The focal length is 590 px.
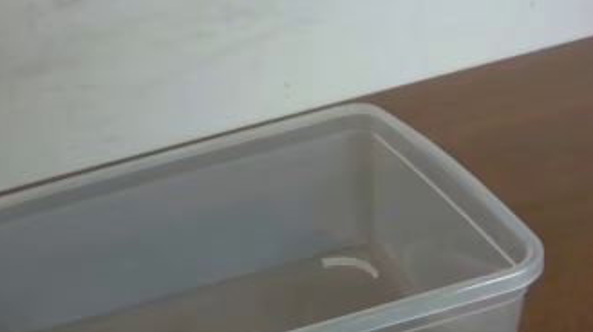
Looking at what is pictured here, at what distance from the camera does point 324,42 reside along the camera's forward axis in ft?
2.047

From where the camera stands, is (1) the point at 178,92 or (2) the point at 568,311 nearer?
(2) the point at 568,311

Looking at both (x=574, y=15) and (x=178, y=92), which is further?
(x=574, y=15)

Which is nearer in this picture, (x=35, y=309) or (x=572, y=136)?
(x=35, y=309)

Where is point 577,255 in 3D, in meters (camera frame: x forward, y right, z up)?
(0.380, 0.166, -0.055)

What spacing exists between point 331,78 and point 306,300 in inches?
12.76

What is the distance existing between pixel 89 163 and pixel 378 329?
47.4cm

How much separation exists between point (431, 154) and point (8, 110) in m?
0.441

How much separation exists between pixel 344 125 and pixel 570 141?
0.227 metres

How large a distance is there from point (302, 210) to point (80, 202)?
0.143 metres

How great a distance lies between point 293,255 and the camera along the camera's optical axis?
40.3 centimetres

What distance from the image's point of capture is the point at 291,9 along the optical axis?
600mm

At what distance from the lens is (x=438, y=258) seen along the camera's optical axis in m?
0.312

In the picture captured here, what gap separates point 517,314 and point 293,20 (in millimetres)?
430

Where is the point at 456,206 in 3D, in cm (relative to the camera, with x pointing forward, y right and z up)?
(28.6, 7.2, -1.9)

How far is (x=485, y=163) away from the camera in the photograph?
49.3cm

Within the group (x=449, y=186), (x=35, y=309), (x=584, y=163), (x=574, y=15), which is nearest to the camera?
(x=449, y=186)

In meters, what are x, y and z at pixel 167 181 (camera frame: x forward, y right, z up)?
(0.356, -0.080, -0.009)

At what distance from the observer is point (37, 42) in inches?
21.46

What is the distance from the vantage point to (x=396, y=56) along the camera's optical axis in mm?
652

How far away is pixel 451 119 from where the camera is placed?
1.877ft

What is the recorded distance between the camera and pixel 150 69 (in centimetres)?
58.6

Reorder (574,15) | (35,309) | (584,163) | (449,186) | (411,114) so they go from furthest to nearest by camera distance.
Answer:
(574,15), (411,114), (584,163), (35,309), (449,186)
